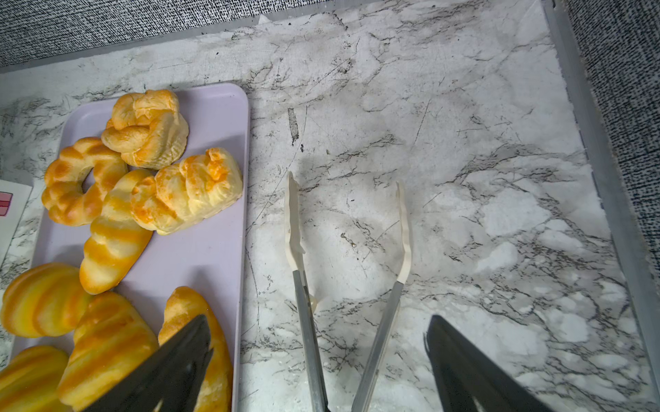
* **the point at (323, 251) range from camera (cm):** 24.1
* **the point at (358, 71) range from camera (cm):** 27.3
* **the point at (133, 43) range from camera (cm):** 33.7
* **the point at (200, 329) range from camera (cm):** 8.5
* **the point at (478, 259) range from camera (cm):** 22.5
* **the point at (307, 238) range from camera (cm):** 24.5
